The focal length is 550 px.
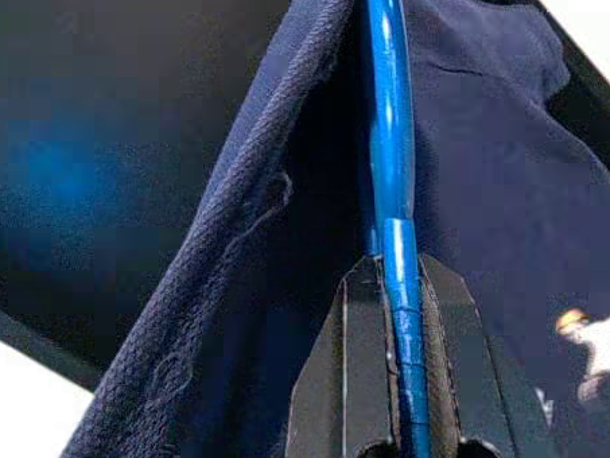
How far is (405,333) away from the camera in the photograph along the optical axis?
0.08 metres

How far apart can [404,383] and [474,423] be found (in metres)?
0.01

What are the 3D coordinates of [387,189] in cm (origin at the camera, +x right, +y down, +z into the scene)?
(1.5, -0.7, 9.9)

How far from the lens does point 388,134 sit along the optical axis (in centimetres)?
10.3

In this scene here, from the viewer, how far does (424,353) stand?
0.08 m

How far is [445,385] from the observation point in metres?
0.08

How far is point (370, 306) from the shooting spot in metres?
0.09

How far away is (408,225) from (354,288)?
15 mm

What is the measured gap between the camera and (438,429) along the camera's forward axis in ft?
0.24

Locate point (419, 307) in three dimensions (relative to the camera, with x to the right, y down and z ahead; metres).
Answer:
(0.019, 0.013, 0.087)

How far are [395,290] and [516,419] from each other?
0.089 feet

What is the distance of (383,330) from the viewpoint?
8.3cm

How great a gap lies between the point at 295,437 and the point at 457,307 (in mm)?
34

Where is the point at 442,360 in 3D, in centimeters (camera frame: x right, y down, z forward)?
(2.0, 1.9, 7.8)

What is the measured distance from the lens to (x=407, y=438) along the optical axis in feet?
0.25

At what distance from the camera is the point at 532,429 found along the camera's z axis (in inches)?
2.70
